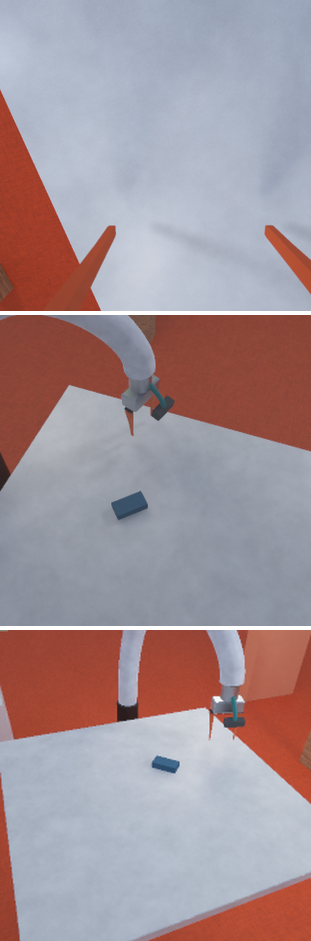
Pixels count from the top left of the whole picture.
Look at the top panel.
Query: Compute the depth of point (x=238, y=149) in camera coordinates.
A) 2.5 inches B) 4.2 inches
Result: B) 4.2 inches
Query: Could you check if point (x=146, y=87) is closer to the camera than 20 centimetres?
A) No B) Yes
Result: B) Yes
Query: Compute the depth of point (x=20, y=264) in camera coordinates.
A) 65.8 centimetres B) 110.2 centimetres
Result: B) 110.2 centimetres
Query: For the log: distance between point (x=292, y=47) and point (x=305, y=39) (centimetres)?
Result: 0.8 centimetres
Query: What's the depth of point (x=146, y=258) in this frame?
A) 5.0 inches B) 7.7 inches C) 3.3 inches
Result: A) 5.0 inches
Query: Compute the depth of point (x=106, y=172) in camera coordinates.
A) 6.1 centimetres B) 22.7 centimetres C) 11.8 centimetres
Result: C) 11.8 centimetres
